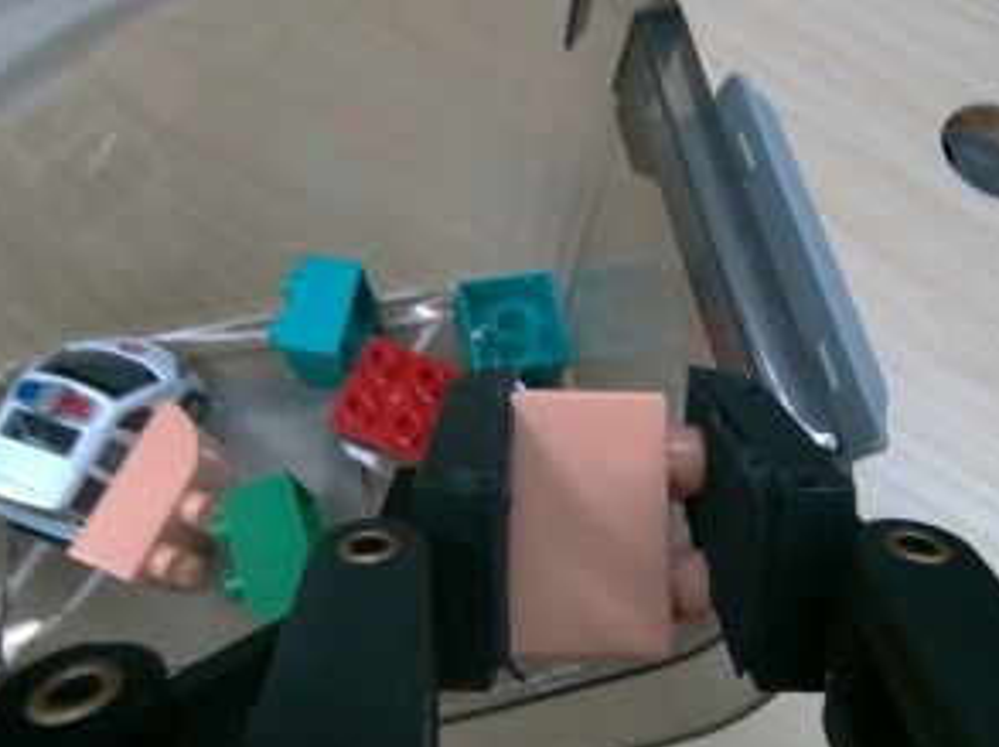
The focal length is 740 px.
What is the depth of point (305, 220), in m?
0.277
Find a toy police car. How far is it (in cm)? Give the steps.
Pixel: (80, 404)
Opposite edges: (25, 370), (116, 466)
Size in the image = √((116 - 25)² + (466 - 370)²) = 132 px
True size ≈ 3.6 cm
Depth = focal length · true size / size in the image = 740 · 3.6 / 132 = 20.2 cm
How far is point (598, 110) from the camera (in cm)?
17.5
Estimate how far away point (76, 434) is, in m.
0.200
